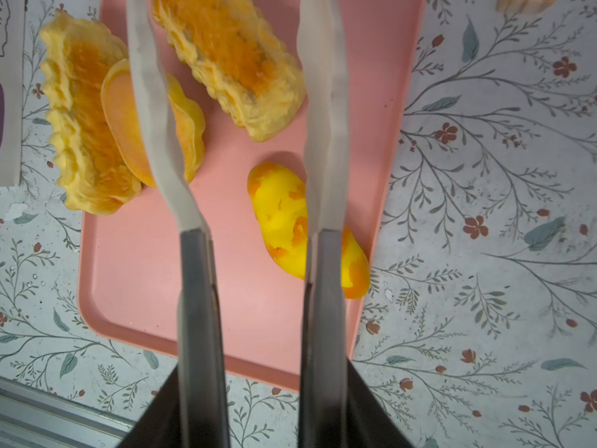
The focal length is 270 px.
Query: As the frame is displayed, does the speckled yellow bread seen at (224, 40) sit down or up from the pink tray seen at (129, 282)?
Result: up
Query: right or left: gripper position relative to the pink tray seen at (129, 282) in the photo?
Result: right
Query: State whether the pink tray seen at (129, 282) lies to the right or left of the speckled yellow bread as seen in the image.
Result: left
Query: Would advancing the gripper 30 centimeters along its pointing direction leave the fingertips short of the point level with the pink tray seen at (129, 282)? Write 1 for yes and 0 for no.
Result: 0
